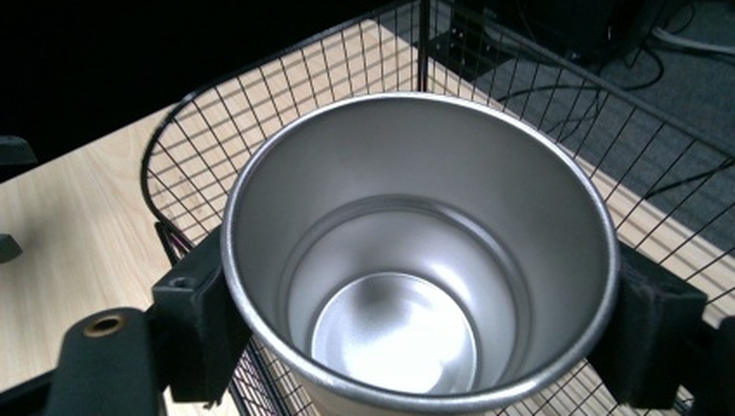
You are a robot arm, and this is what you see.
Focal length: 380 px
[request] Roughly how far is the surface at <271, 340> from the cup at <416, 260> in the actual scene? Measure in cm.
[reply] 8.1
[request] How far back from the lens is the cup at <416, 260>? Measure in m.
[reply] 0.130
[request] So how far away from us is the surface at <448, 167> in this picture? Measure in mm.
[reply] 104
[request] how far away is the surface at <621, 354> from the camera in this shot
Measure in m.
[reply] 0.069
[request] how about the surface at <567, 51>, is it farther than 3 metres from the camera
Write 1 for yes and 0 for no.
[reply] 0
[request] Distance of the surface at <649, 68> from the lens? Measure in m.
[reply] 1.488
